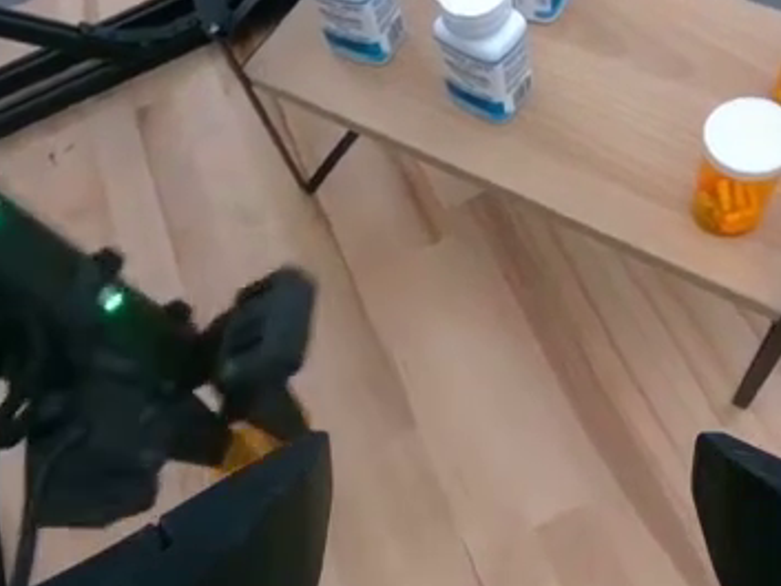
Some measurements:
**Question:** Starting at the white cap at 751,124 in the picture, which direction, right or left, leads horizontally to the white bottle at 481,25?
**Answer:** left

**Question:** If the white cap at 751,124 slid straight away from the gripper, which way would it move across this image, right or left?
**Answer:** right

